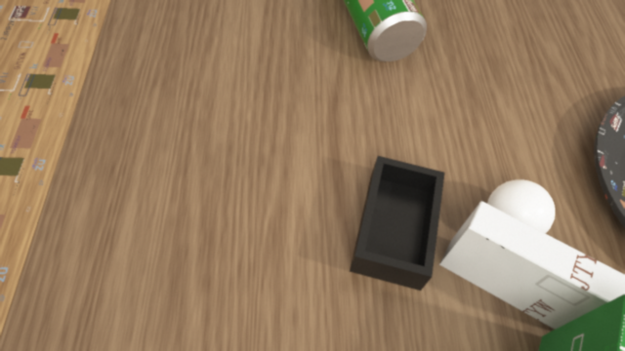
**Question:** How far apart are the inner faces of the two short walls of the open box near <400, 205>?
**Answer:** 69 mm

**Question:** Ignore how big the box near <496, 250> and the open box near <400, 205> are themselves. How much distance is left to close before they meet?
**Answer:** 10 mm

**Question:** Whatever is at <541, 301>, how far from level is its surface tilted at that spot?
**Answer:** 90 degrees

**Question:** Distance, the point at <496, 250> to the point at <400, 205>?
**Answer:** 81 mm

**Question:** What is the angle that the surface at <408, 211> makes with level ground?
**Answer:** 0 degrees

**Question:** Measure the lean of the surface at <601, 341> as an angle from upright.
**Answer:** 0 degrees

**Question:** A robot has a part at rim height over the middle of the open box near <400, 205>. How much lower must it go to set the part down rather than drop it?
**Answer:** 21 mm

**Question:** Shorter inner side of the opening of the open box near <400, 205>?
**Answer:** 38 mm

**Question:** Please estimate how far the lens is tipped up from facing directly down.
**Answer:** 33 degrees

